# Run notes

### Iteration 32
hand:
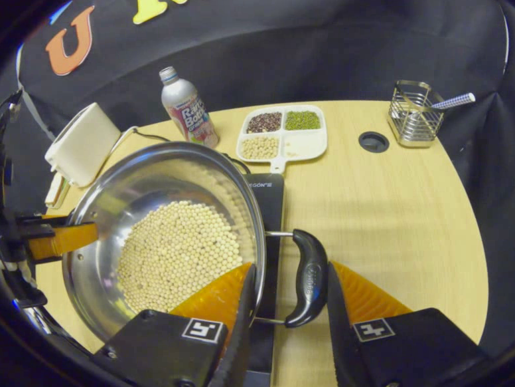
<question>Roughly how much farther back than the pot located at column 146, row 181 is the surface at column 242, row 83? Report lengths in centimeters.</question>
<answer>26.2 centimetres.</answer>

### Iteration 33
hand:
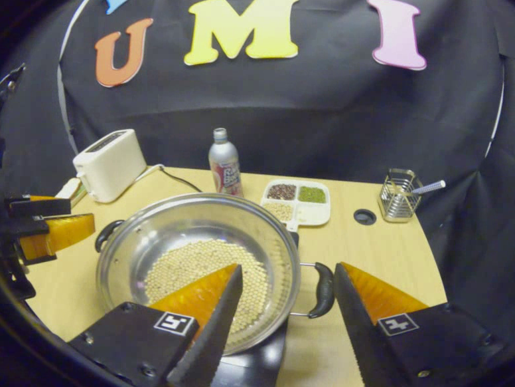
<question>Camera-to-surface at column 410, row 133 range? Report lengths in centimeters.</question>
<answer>49.5 centimetres.</answer>
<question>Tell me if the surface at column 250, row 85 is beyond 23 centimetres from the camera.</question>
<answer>Yep.</answer>
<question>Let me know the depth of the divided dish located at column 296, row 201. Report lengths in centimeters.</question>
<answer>47.4 centimetres.</answer>
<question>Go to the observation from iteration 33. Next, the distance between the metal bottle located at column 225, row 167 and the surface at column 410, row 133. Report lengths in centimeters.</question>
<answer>54.0 centimetres.</answer>
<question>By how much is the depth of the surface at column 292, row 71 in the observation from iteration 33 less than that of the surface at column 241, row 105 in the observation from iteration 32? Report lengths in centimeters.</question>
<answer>7.9 centimetres.</answer>
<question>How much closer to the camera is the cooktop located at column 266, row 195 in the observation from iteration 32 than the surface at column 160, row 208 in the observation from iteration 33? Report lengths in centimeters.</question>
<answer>6.7 centimetres.</answer>
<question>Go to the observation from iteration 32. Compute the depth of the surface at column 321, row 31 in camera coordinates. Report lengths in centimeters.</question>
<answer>33.3 centimetres.</answer>
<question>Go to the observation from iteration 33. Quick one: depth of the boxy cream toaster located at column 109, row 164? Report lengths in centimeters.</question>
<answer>50.1 centimetres.</answer>
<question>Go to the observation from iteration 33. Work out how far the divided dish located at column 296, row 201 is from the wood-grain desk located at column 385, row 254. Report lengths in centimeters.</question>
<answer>23.2 centimetres.</answer>
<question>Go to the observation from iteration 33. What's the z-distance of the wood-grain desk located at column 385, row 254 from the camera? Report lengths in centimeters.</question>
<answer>33.3 centimetres.</answer>
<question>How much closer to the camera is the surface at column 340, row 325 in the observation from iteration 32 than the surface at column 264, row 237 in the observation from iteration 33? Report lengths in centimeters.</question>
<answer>21.4 centimetres.</answer>
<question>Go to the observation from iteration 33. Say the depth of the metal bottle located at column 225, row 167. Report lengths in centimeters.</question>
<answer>43.4 centimetres.</answer>
